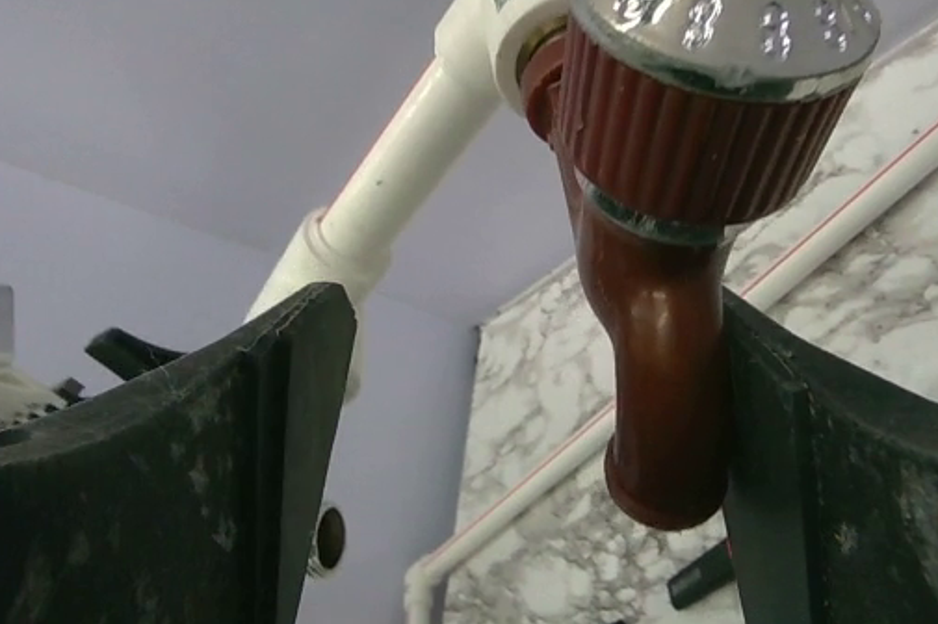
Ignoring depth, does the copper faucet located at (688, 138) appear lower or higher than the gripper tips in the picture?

Higher.

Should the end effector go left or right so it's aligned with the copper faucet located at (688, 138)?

Right.

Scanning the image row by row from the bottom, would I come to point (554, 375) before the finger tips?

Yes.

